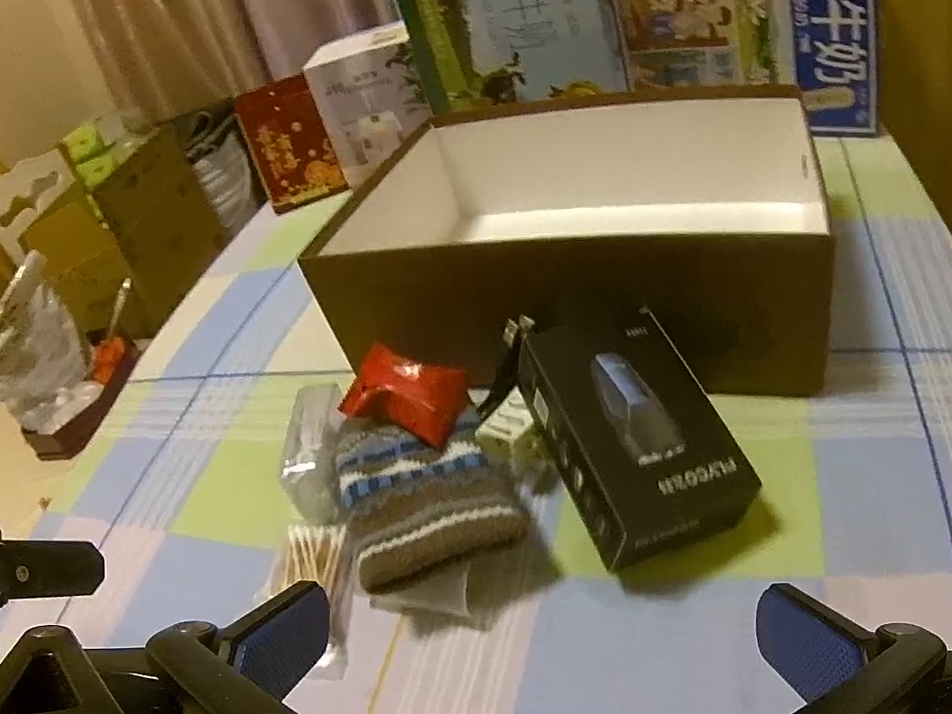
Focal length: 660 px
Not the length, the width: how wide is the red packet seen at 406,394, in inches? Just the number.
1.6
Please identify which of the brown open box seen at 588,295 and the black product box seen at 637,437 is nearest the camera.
black product box
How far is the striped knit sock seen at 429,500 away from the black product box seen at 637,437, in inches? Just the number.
4.4
